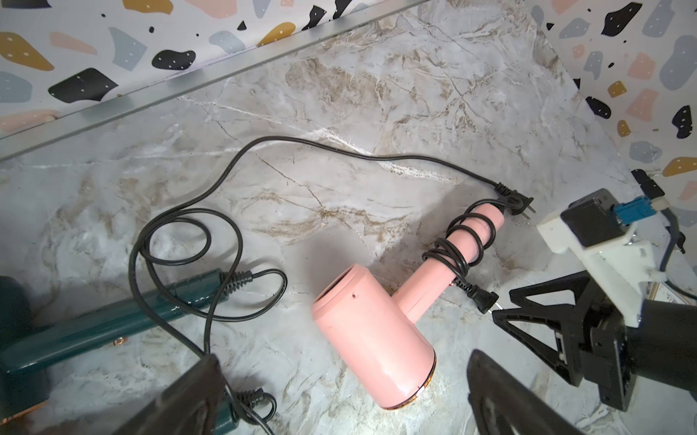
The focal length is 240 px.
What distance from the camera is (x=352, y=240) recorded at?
0.298m

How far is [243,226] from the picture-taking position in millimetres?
281

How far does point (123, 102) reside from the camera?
292 millimetres

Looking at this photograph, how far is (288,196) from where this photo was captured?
0.294m

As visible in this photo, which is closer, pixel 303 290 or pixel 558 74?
pixel 303 290

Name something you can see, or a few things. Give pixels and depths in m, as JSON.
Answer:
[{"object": "green dryer", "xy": [113, 324], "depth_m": 0.213}]

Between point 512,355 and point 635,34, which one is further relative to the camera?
point 635,34

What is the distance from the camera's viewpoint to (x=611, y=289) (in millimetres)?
181

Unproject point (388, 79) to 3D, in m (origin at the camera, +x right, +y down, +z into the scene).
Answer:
(0.063, -0.193, 0.343)

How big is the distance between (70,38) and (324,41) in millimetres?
267

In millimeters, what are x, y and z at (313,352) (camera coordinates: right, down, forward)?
(-34, 131, 271)

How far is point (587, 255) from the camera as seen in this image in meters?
0.186

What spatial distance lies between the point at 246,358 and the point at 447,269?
232 millimetres

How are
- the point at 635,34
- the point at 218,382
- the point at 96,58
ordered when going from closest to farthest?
the point at 218,382 < the point at 96,58 < the point at 635,34

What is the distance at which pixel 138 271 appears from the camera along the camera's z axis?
0.257m

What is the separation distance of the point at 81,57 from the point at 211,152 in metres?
0.145

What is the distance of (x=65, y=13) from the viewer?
0.723 feet

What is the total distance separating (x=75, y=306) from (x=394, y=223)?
0.347 metres
